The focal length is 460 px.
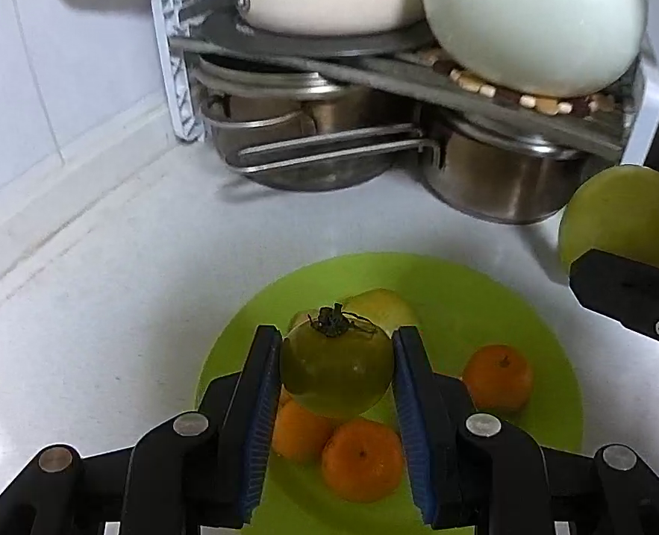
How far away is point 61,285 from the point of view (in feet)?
1.05

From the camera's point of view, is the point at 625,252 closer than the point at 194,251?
Yes

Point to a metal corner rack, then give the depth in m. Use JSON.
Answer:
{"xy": [401, 74], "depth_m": 0.279}

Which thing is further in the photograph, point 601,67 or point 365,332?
point 601,67

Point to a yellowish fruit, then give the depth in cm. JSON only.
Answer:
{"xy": [390, 306], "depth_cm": 24.7}

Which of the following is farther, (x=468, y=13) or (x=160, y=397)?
(x=160, y=397)

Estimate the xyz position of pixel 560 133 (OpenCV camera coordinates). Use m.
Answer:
(0.137, -0.076, 0.238)

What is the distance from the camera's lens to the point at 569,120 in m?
0.24

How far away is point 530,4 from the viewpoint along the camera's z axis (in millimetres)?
198

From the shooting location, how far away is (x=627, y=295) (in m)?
0.10

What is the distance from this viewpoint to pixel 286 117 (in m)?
0.32

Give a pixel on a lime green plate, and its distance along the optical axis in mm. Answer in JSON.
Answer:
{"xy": [536, 313], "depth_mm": 273}

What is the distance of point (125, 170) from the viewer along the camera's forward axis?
0.41 m

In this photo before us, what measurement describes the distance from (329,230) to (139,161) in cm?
20.8

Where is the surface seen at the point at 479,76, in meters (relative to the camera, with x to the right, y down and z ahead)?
(0.096, -0.120, 0.263)

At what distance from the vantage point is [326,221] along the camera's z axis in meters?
0.37

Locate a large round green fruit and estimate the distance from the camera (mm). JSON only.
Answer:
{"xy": [625, 216], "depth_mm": 114}

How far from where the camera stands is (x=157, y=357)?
0.28 meters

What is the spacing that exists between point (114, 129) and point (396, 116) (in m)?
0.26

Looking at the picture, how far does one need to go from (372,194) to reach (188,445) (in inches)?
13.38

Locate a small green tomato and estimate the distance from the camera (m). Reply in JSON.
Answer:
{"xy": [334, 377], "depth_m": 0.106}

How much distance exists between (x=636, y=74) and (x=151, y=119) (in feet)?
1.36

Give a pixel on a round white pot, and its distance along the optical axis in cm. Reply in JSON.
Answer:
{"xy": [536, 0], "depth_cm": 19.5}
